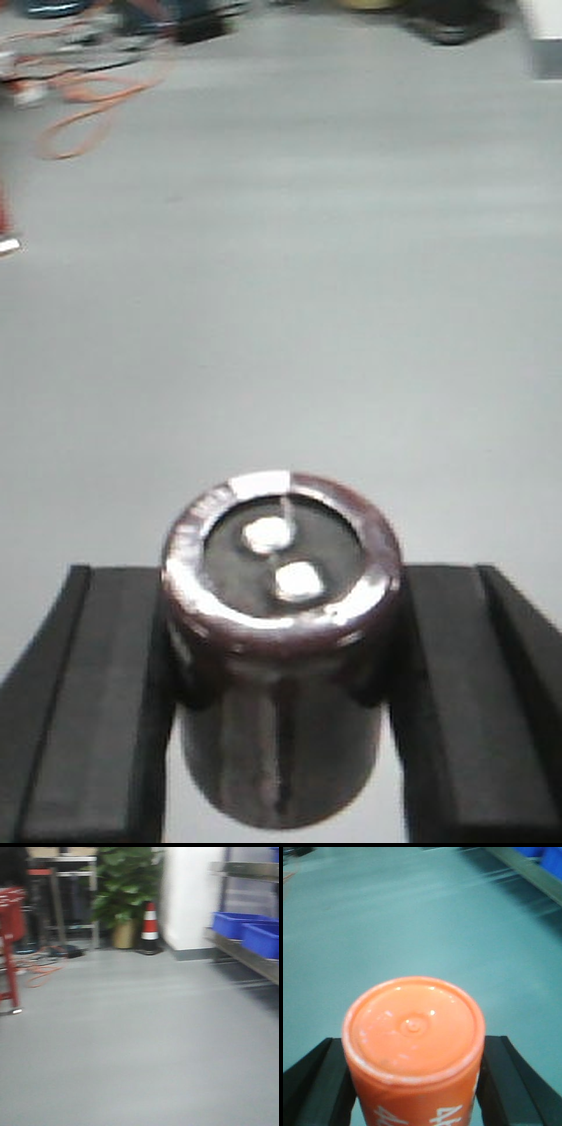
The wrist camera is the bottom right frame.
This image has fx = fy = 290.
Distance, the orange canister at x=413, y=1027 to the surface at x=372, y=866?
2.36 m.
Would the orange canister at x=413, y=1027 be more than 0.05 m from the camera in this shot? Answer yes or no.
Yes.
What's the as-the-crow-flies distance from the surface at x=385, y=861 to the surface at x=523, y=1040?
1.73 m.
